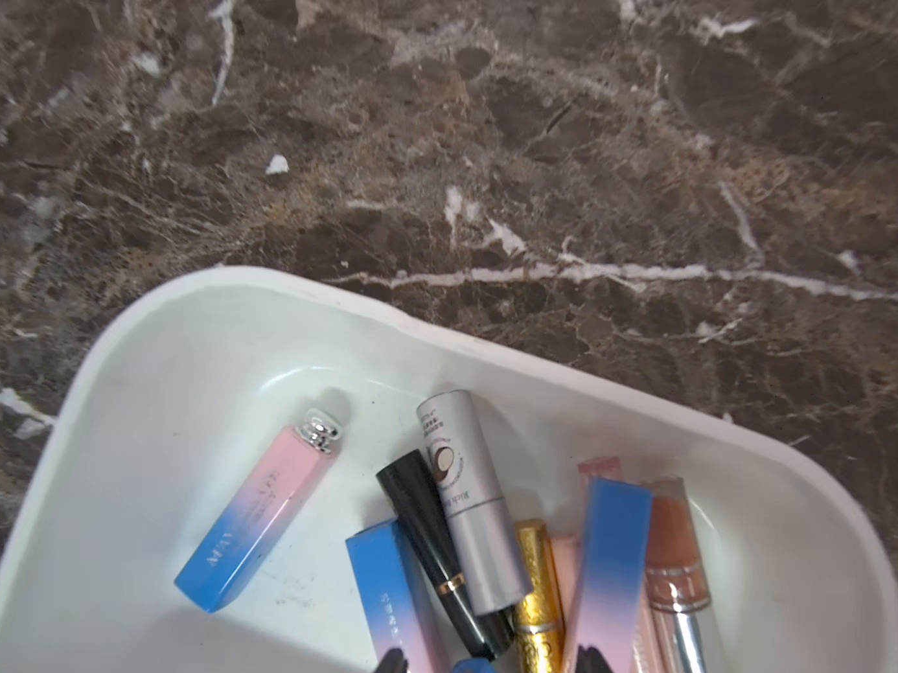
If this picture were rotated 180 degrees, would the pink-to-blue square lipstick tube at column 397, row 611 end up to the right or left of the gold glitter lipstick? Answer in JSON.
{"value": "right"}
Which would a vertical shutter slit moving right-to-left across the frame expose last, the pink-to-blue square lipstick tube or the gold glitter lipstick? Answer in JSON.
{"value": "the pink-to-blue square lipstick tube"}
